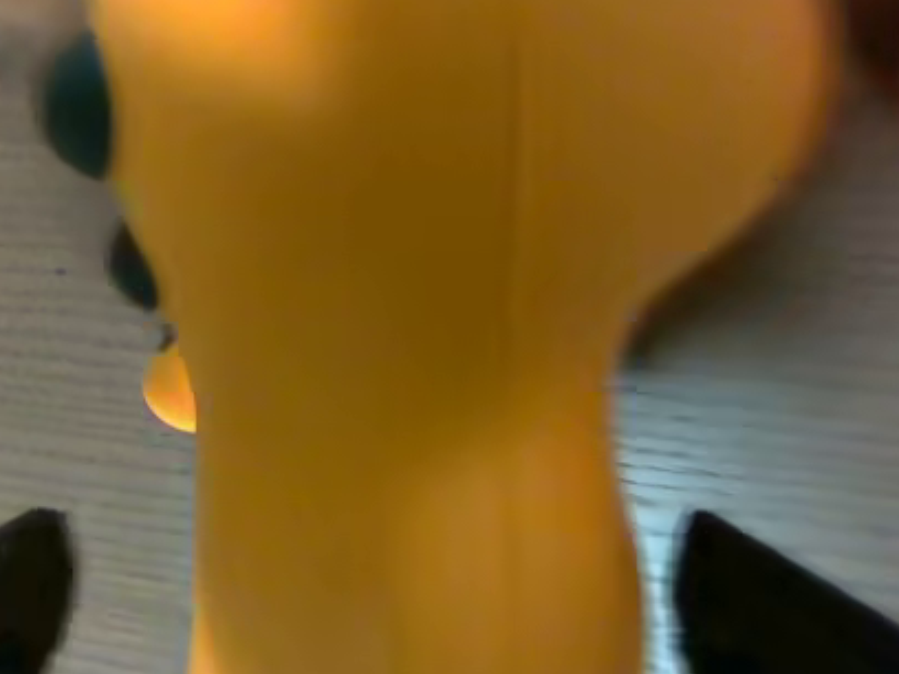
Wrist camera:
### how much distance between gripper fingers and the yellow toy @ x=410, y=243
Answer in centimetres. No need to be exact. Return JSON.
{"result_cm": 5}

